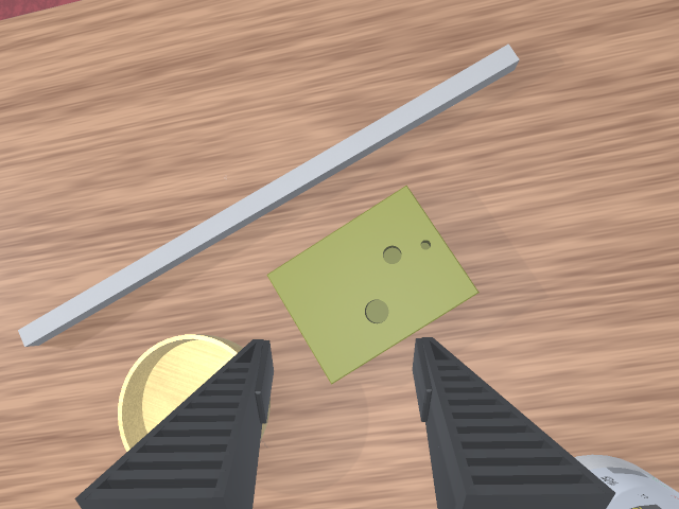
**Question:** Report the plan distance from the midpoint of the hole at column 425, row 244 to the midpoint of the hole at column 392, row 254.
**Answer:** 1.4 cm.

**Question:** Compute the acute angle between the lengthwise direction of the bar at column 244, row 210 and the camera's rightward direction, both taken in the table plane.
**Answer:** 29 deg.

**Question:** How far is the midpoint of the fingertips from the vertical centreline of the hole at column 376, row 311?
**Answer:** 1.5 cm.

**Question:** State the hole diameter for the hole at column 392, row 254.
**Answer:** 0.8 cm.

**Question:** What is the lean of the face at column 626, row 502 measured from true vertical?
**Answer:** 0 deg.

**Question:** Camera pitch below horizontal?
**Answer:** 80 deg.

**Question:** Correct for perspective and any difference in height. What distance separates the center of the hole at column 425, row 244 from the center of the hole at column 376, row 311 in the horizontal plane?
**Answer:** 3.4 cm.

